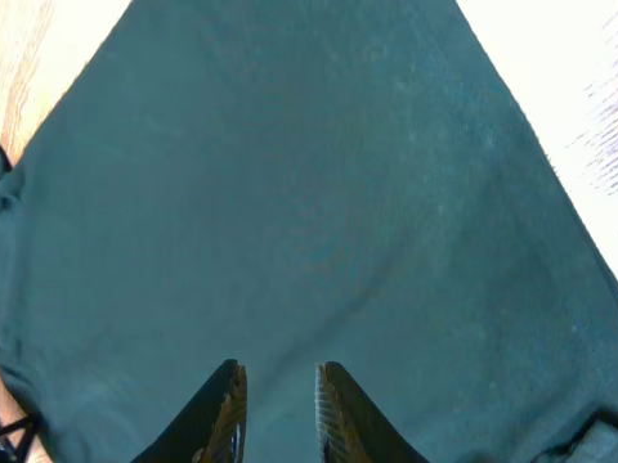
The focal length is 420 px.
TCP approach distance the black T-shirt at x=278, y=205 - 18.5 centimetres
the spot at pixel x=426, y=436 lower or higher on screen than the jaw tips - lower
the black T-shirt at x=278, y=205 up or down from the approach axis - down
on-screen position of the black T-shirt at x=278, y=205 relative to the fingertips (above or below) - above
